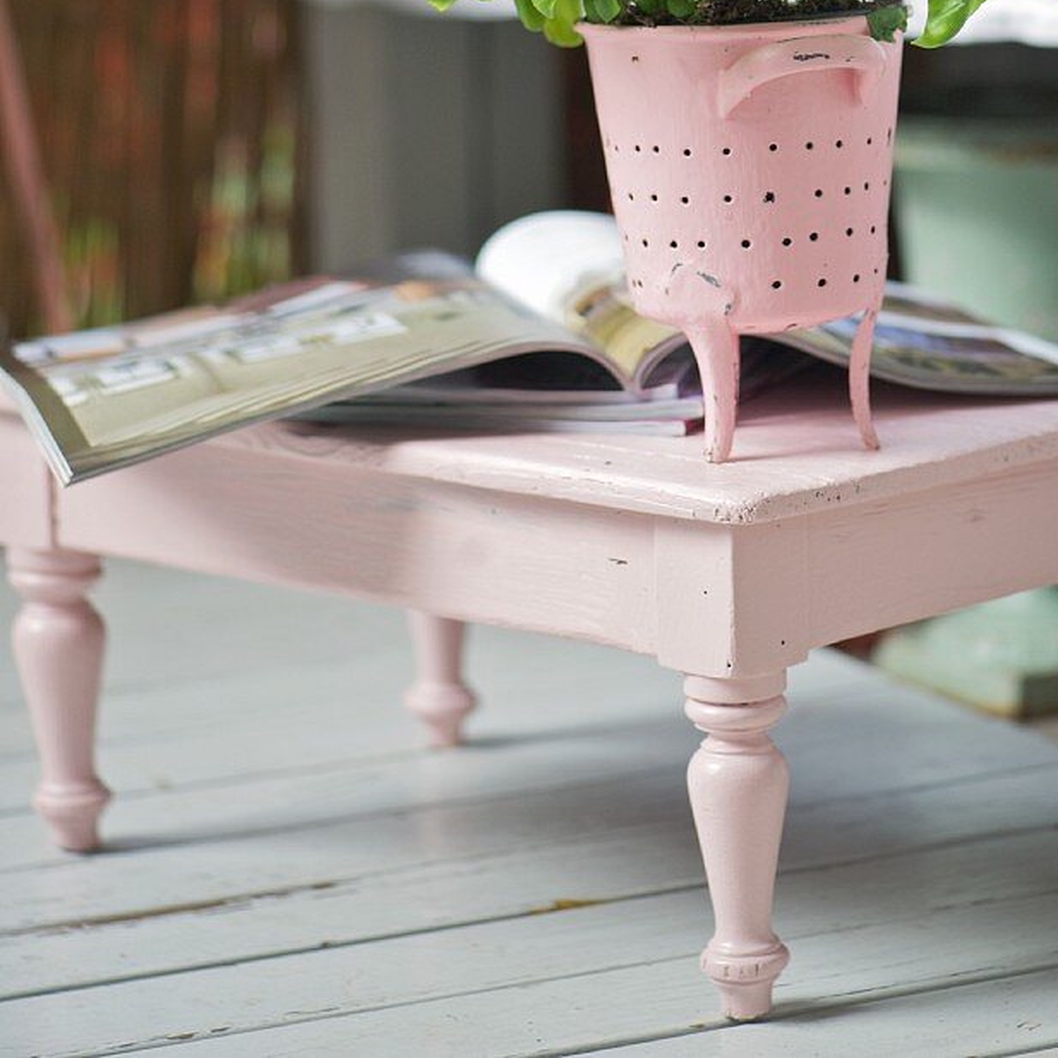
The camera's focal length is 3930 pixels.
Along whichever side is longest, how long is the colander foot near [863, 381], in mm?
54 millimetres

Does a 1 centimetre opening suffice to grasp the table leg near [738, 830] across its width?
nope

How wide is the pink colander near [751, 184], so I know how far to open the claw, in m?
0.110 metres

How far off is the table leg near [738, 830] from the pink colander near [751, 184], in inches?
9.9 inches

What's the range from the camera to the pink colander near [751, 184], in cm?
153.0 centimetres

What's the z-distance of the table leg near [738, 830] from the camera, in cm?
152.1 centimetres

